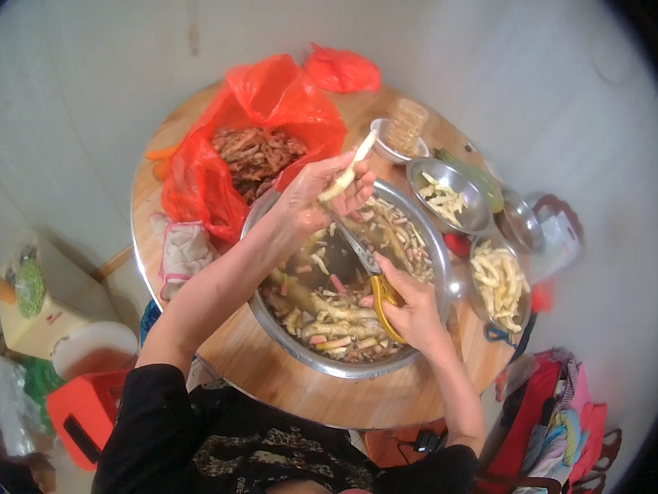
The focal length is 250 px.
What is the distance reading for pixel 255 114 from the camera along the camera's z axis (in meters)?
0.293

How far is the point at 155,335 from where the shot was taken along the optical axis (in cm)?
24.5

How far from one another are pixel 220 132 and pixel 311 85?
29.2 centimetres

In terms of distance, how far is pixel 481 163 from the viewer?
918 millimetres

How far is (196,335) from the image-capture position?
0.873 ft

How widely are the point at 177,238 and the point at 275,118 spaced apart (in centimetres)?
25.7

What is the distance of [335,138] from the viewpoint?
1.358 feet

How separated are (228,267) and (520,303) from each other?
2.462 feet

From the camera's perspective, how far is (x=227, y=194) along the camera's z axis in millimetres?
387

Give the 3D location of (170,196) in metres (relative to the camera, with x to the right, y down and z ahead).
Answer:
(-0.310, -0.102, 0.422)

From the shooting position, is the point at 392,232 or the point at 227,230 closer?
the point at 227,230

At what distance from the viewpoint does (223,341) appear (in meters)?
0.379

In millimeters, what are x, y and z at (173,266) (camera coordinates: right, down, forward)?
(-260, 33, 369)

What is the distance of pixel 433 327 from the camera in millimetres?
304

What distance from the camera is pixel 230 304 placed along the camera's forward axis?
11.38 inches

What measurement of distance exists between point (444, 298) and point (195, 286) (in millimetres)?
400

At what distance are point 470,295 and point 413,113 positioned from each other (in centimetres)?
49.2

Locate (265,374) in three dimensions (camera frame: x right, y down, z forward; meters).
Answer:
(-0.102, 0.212, 0.373)

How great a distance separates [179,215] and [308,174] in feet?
0.933
